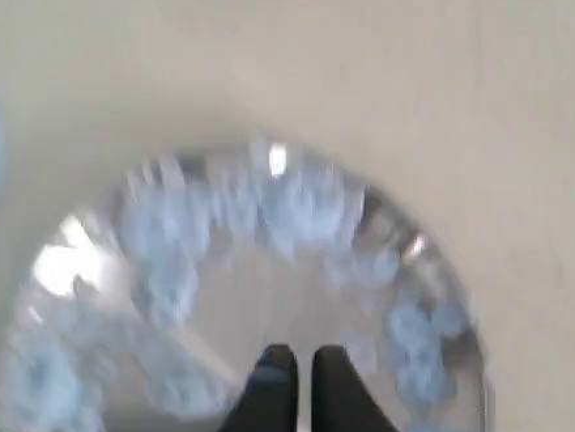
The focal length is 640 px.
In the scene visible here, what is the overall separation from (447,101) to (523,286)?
0.314 feet

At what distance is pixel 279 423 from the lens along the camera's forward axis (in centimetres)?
8.8

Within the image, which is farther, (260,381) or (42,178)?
(42,178)

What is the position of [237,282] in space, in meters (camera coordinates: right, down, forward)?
(-0.021, 0.028, 0.272)

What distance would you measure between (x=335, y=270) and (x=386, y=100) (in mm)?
89

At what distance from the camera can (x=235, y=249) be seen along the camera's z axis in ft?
0.897

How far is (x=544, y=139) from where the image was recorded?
31.8 cm

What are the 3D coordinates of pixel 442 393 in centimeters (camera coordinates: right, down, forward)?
(6.5, 7.5, 26.9)

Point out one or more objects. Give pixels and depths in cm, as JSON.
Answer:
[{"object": "plate", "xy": [229, 313], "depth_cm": 26.9}]

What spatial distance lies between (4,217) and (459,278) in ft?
0.644

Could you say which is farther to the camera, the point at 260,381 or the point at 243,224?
the point at 243,224

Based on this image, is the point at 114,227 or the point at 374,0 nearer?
the point at 114,227

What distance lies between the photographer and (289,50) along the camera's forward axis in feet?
0.999

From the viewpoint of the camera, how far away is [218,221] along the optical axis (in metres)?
0.272

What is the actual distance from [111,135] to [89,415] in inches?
4.52

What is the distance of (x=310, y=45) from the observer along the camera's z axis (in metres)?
0.307

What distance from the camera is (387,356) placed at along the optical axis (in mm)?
271

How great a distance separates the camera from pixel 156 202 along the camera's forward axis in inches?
10.46
